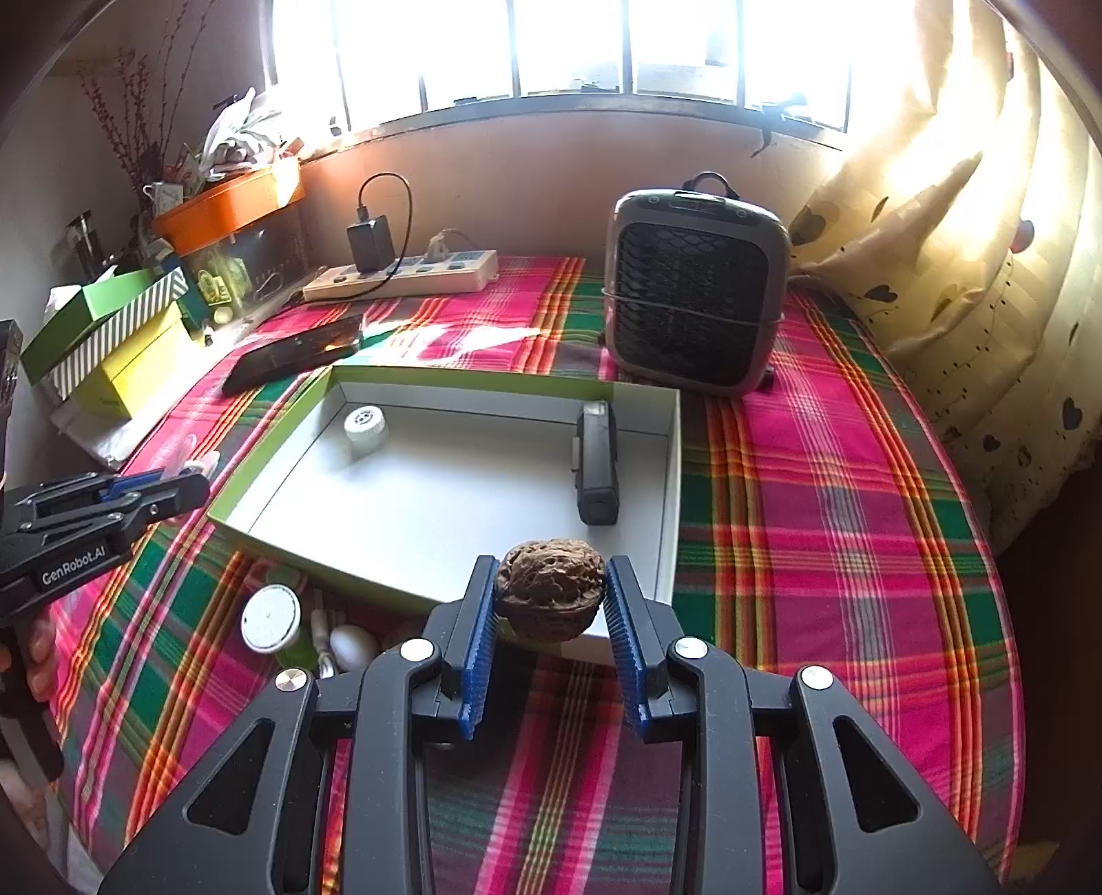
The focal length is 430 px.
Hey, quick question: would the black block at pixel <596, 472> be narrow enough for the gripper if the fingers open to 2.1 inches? Yes
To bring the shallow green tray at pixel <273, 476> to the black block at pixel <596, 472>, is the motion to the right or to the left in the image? Right
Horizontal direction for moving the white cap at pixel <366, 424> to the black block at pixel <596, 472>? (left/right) Right
